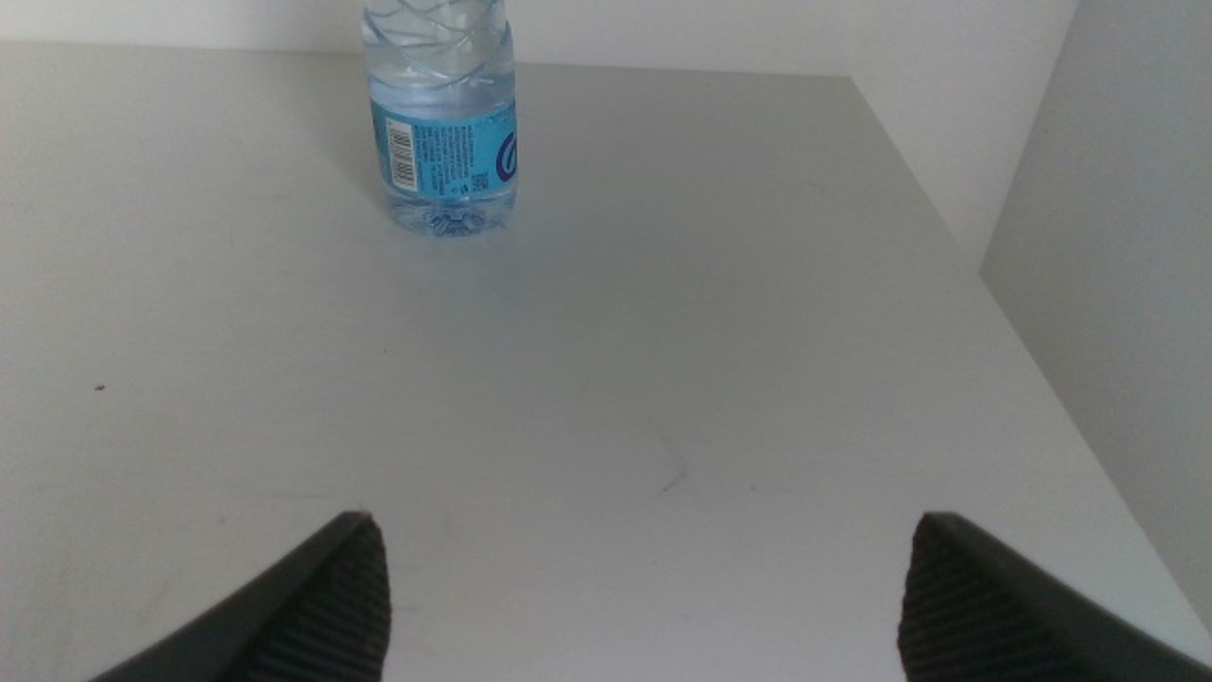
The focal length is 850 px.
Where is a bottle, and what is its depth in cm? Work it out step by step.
Pixel: (440, 40)
Endpoints: (374, 119), (514, 114)
Size in the image = √((514 − 374)² + (119 − 114)²) = 140 px
Real size ≈ 6.4 cm
Depth = focal length × real size / size in the image = 850 × 6.4 / 140 = 38.9 cm
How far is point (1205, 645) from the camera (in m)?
0.258
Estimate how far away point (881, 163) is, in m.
0.521
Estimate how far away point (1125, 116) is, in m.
0.540
